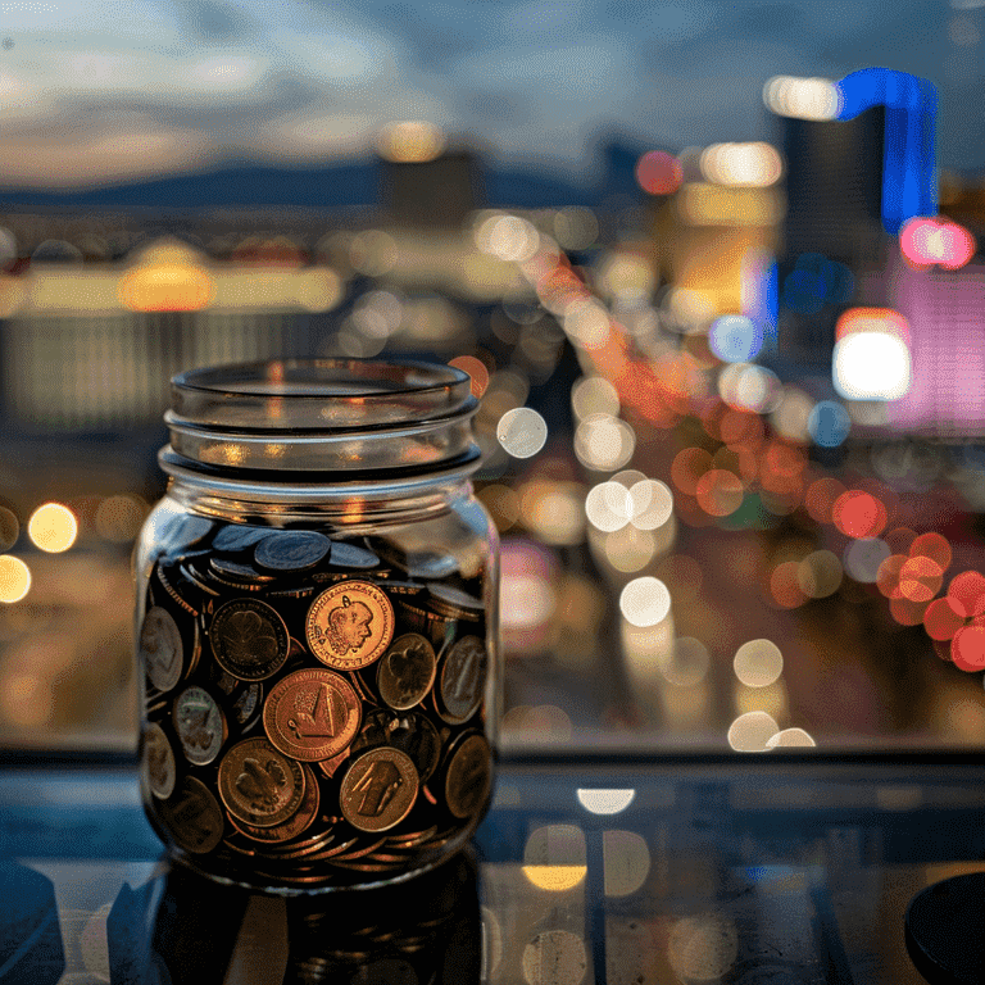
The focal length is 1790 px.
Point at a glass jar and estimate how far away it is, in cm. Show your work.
Pixel: (319, 625)
Opposite edges: (312, 890), (323, 359)
Span in the image = √((323 - 312)² + (890 - 359)²) = 531 px
True span ≈ 12.3 cm
Depth = focal length × true span / span in the image = 1790 × 12.3 / 531 = 41.5 cm
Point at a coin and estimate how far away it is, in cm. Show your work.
Pixel: (312, 715)
Opposite edges: (263, 722), (361, 706)
Span in the image = √((361 - 263)² + (722 - 706)²) = 99 px
True span ≈ 2.2 cm
Depth = focal length × true span / span in the image = 1790 × 2.2 / 99 = 39.8 cm
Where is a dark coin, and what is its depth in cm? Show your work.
Pixel: (468, 776)
Opposite edges: (462, 818), (475, 732)
Span in the image = √((475 - 462)² + (818 - 732)²) = 87 px
True span ≈ 2.1 cm
Depth = focal length × true span / span in the image = 1790 × 2.1 / 87 = 43.2 cm
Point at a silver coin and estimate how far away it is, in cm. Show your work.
Pixel: (462, 680)
Opposite edges: (453, 724), (472, 636)
Span in the image = √((472 - 453)² + (724 - 636)²) = 90 px
True span ≈ 2.1 cm
Depth = focal length × true span / span in the image = 1790 × 2.1 / 90 = 41.8 cm
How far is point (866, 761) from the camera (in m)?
0.527
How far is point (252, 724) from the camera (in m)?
0.401
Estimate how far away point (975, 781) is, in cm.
51.0
